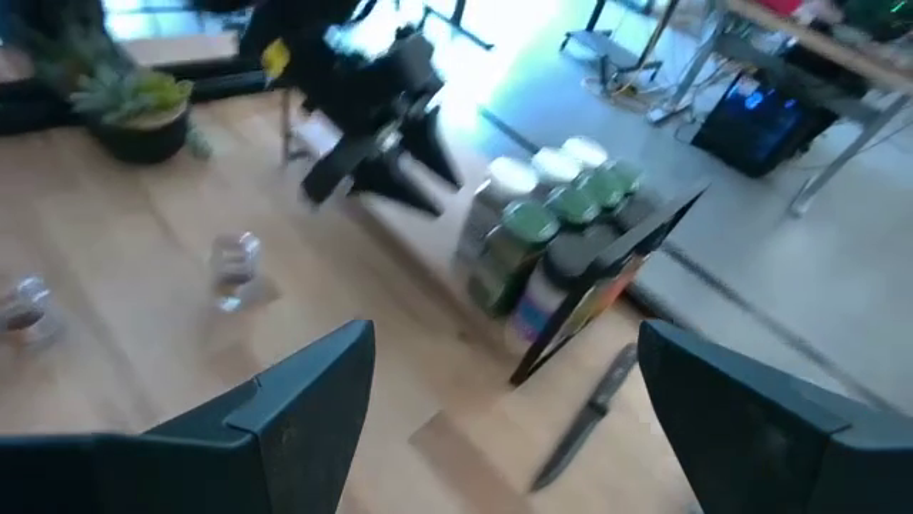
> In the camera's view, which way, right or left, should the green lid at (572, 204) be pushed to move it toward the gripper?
Left
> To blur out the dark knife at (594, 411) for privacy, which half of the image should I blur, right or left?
Right
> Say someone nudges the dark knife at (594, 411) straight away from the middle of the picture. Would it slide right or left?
Right
